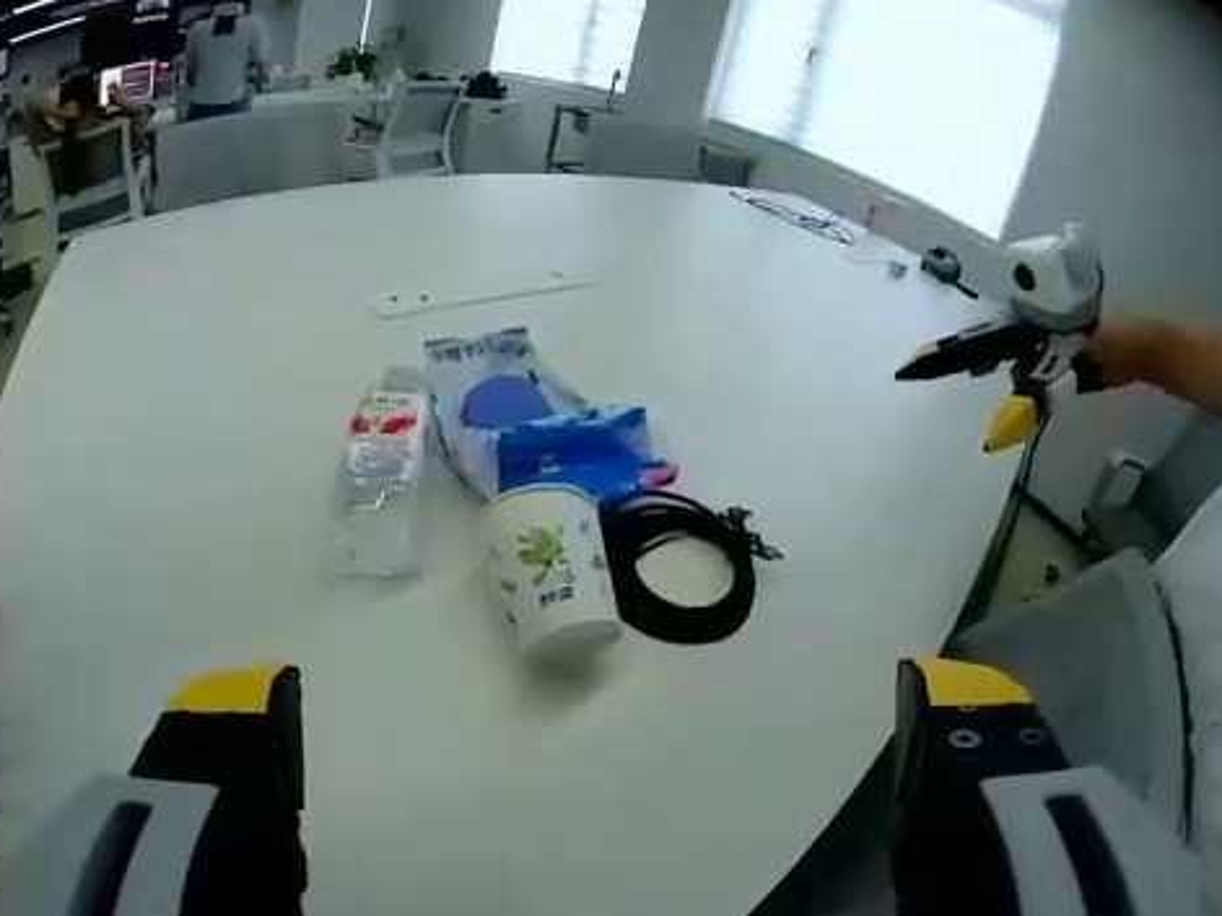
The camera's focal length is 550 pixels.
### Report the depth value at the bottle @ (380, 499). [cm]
28.3

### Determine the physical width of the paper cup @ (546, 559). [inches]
2.4

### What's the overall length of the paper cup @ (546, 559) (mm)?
96

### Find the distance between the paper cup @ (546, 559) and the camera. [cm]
26.6

